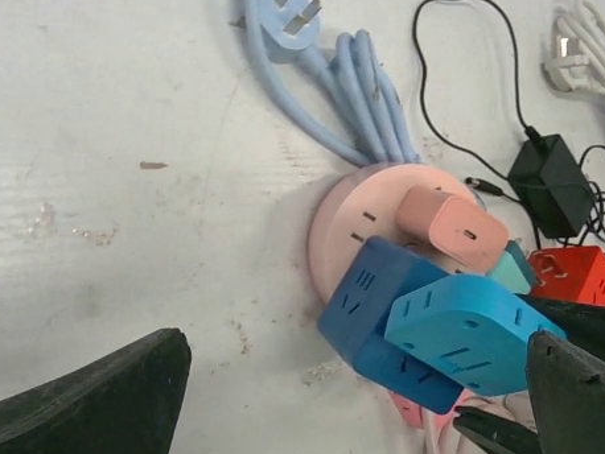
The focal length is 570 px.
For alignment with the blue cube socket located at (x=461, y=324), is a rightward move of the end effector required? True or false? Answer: True.
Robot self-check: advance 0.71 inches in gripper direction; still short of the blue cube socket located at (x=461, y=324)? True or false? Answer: True.
